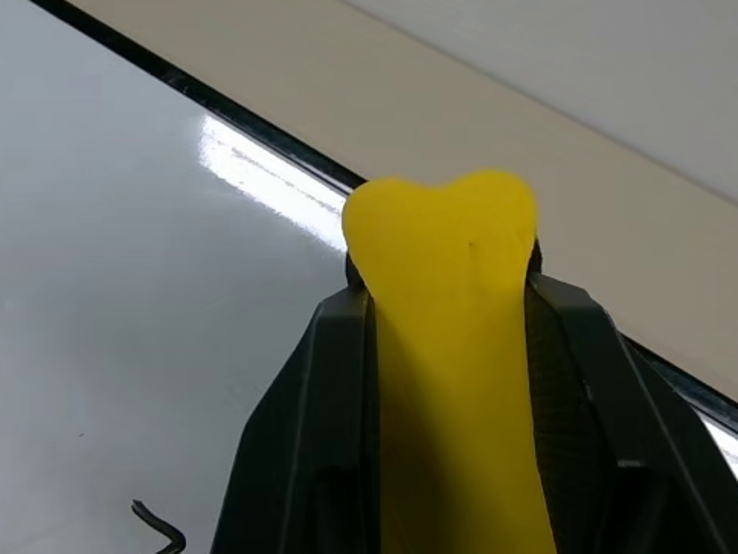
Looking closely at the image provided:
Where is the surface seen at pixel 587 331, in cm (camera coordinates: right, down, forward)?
(2.7, 0.7, 7.4)

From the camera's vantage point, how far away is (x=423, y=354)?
0.09 meters

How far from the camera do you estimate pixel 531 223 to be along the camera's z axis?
0.10 metres

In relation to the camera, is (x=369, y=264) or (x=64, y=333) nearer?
(x=369, y=264)

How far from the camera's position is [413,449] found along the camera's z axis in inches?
3.52

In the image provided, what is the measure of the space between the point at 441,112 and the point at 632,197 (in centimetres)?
5.1

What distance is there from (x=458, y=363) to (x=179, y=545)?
0.08m

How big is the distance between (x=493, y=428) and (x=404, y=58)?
0.10 m

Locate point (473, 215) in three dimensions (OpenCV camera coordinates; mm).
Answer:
(17, -10, 99)

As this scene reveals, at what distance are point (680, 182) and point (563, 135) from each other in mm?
30

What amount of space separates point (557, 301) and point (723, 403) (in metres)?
0.07

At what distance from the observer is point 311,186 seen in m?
0.14

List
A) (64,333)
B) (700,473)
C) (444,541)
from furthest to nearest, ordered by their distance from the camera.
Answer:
(64,333)
(444,541)
(700,473)

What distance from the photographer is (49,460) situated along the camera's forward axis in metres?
0.13

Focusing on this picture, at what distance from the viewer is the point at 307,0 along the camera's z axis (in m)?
0.16

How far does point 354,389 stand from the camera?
0.07 metres

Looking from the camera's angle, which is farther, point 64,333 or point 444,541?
point 64,333

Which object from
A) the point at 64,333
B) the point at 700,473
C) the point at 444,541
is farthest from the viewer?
the point at 64,333

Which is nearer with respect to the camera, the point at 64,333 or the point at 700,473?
the point at 700,473

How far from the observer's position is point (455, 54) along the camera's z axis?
0.16 metres

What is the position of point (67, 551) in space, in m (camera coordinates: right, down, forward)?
(-0.063, 0.057, 0.129)

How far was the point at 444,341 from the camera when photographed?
9.1 centimetres

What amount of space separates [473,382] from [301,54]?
10.2 cm
